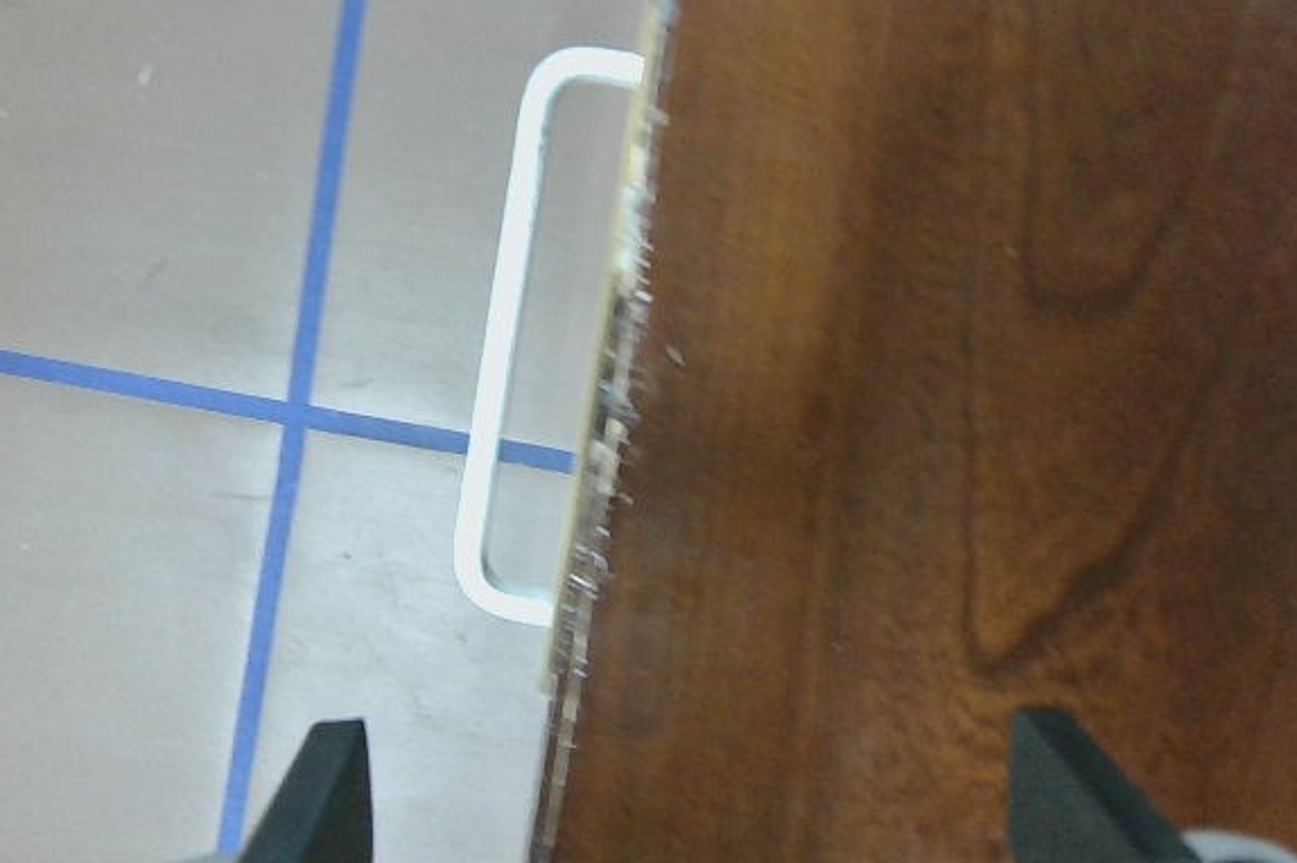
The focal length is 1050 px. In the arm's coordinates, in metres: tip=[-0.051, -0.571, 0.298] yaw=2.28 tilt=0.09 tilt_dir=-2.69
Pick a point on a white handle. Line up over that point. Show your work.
White handle: pixel (498, 380)
Going straight down, the gripper lands at: (647, 587)
Offset right in the picture ~ -0.053 m
Offset up in the picture ~ 0.041 m
Picture right, in the arm's axes = (cos(yaw), sin(yaw)) = (cos(2.28), sin(2.28)) = (-0.651, 0.759)
Picture up, in the arm's axes = (-sin(yaw), cos(yaw)) = (-0.759, -0.651)
Move = offset right * picture right + offset up * picture up = -0.053 * (-0.651, 0.759) + 0.041 * (-0.759, -0.651) = (0.003, -0.067) m
Target = tip + move = (-0.051, -0.571) + (0.003, -0.067) = (-0.048, -0.638) m
Length of the move = sqrt(0.003**2 + (-0.067)**2) = 0.067 m
Lined up before the move (within 0.02 m)? 0.067 >= 0.02, so no
